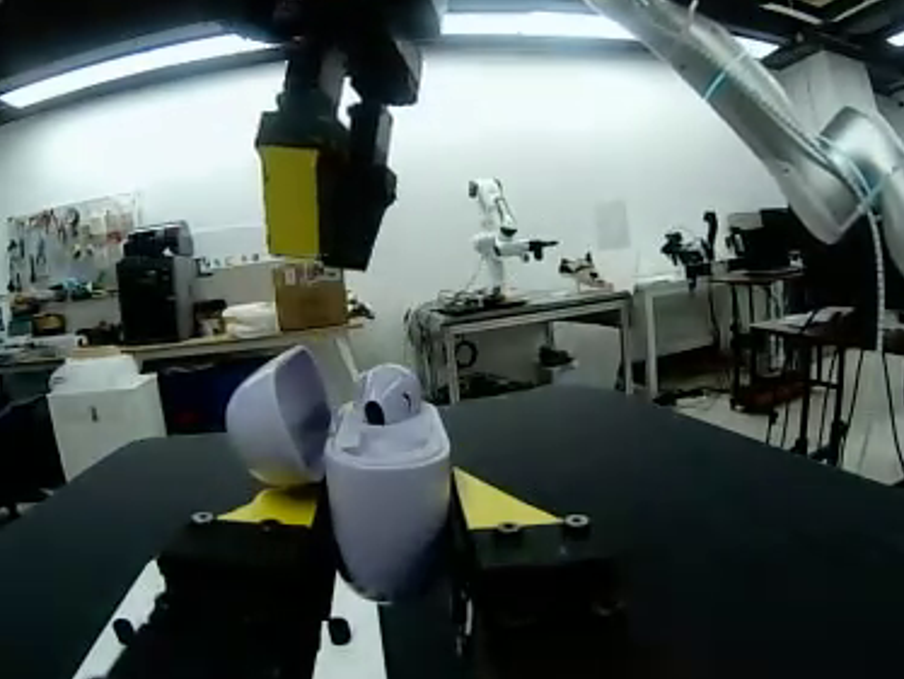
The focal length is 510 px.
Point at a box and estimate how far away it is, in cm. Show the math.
Location: (310, 291)
Edges: (277, 299), (344, 290)
Size in the image = √((344 − 277)² + (299 − 290)²) = 68 px
True size ≈ 33.1 cm
Depth = focal length × true size / size in the image = 510 × 33.1 / 68 = 248.2 cm
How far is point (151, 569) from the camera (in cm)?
28.1
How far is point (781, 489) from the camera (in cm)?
27.4
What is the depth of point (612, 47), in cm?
325.4
